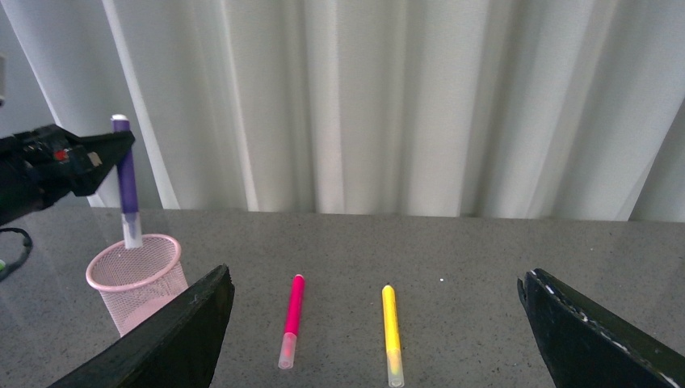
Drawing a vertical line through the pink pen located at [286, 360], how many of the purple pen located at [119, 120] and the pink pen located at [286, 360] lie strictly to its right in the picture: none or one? None.
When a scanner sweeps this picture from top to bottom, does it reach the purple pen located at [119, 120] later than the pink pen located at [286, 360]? No.
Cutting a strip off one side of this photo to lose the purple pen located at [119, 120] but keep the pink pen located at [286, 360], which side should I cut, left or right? Left.
